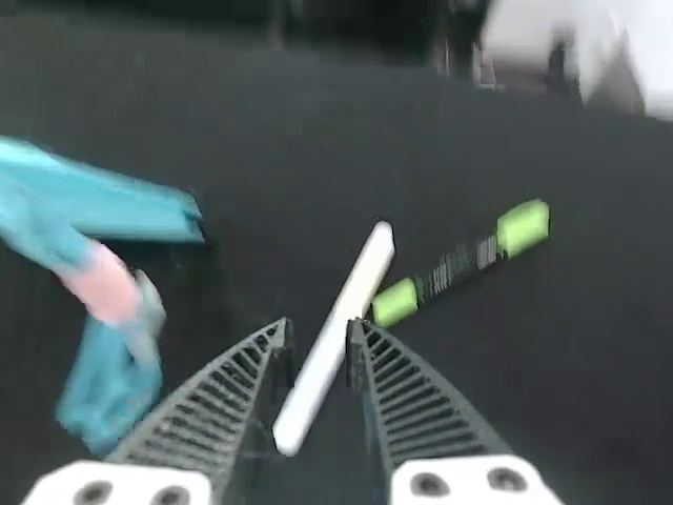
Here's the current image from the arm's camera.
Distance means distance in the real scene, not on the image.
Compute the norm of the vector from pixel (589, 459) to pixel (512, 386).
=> 1.8 inches.
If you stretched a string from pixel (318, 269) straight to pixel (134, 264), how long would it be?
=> 4.3 inches.
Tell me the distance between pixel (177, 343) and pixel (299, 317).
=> 2.6 inches.
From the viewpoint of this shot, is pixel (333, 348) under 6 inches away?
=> No.
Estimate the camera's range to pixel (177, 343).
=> 10.0 inches.
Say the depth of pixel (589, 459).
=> 8.9 inches.
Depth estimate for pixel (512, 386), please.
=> 9.6 inches.
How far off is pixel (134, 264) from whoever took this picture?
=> 11.0 inches.
